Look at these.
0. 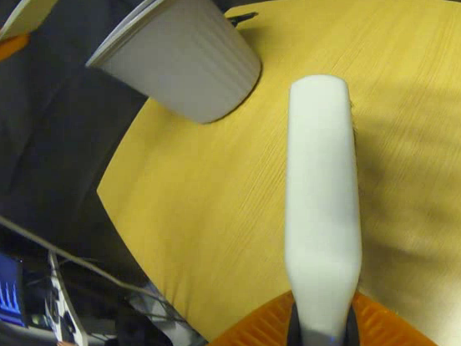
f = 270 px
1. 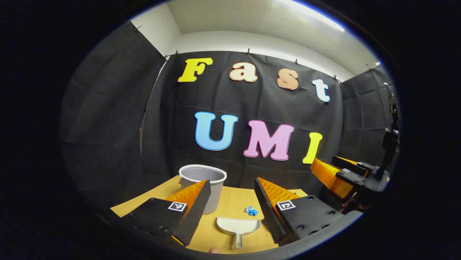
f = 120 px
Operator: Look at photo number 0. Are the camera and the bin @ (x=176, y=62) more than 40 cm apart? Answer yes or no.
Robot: no
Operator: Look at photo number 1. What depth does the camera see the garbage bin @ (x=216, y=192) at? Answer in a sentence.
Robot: The depth of the garbage bin @ (x=216, y=192) is 43.6 cm.
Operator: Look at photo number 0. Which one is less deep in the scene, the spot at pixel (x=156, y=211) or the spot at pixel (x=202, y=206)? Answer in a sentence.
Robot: Of the spot at pixel (x=156, y=211) and the spot at pixel (x=202, y=206), nearest the camera position is the spot at pixel (x=202, y=206).
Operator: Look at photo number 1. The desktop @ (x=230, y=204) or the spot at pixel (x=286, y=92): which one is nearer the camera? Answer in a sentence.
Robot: Looking at the desktop @ (x=230, y=204) and the spot at pixel (x=286, y=92), what sits nearer the lens is the desktop @ (x=230, y=204).
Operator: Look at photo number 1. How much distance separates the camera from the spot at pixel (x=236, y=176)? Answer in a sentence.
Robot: From where the picture was taken, the spot at pixel (x=236, y=176) is about 79.5 cm away.
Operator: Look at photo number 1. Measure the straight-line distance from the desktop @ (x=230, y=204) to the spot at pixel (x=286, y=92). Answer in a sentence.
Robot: Measured in 3D, the distance from the desktop @ (x=230, y=204) to the spot at pixel (x=286, y=92) is 98.9 cm.
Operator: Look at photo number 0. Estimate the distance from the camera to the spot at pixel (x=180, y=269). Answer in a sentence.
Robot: The estimated depth of the spot at pixel (x=180, y=269) from the camera is 31.5 cm.
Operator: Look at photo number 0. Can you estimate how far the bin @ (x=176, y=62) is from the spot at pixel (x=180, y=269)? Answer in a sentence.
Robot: As the crow flies, the spot at pixel (x=180, y=269) to the bin @ (x=176, y=62) is 26.8 cm.
